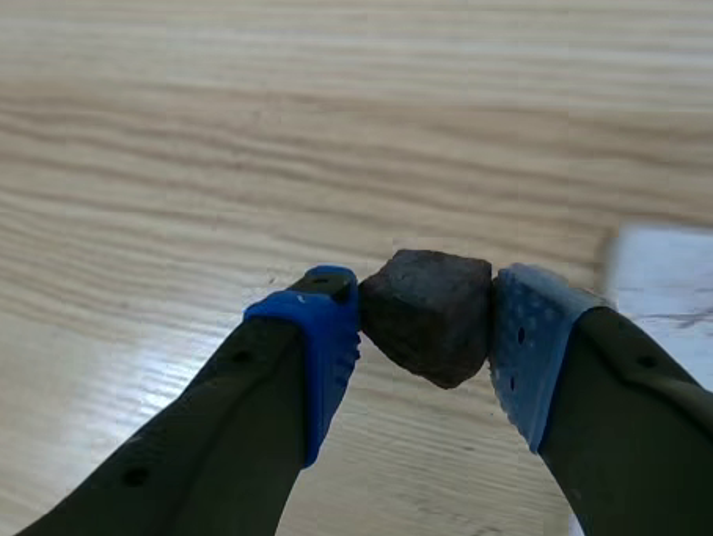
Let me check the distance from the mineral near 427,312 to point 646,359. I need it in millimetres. About 43 mm
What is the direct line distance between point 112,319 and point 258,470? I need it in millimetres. About 121 mm
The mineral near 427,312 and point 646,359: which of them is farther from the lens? The mineral near 427,312
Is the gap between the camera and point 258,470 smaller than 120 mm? Yep
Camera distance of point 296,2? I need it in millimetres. About 159 mm
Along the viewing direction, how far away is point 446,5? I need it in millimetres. About 144 mm
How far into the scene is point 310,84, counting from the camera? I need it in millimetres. About 161 mm
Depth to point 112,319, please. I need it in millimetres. About 200 mm
